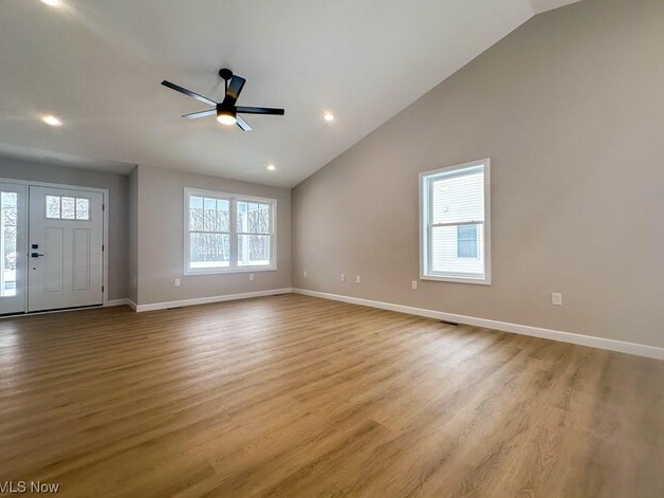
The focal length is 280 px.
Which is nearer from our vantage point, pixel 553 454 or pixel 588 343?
pixel 553 454

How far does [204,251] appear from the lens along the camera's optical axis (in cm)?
574

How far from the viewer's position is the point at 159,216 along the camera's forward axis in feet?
16.9

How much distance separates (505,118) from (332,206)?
333 cm

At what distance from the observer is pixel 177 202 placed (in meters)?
5.35

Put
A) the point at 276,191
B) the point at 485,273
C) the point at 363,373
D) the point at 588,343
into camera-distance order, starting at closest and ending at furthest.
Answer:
1. the point at 363,373
2. the point at 588,343
3. the point at 485,273
4. the point at 276,191

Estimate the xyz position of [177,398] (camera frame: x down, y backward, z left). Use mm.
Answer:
(1100, -2082, 1144)

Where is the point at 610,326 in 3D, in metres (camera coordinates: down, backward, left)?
(0.82, -2.99, -2.95)

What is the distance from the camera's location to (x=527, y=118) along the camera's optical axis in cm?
348

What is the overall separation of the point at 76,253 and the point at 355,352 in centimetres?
557

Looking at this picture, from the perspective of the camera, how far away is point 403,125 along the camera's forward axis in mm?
4692

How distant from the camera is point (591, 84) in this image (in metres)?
3.07

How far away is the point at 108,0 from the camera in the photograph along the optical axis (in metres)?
2.48

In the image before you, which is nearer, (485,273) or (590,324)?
(590,324)

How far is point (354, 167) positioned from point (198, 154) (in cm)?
286

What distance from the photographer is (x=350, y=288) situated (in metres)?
5.61

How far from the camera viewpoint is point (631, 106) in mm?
2862

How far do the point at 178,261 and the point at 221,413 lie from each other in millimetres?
4189

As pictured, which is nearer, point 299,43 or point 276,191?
point 299,43

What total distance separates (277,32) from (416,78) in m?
2.09

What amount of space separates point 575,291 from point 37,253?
8002 millimetres

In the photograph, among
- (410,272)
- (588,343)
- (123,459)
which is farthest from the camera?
(410,272)

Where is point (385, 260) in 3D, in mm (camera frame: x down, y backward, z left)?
(206, -4982, -942)
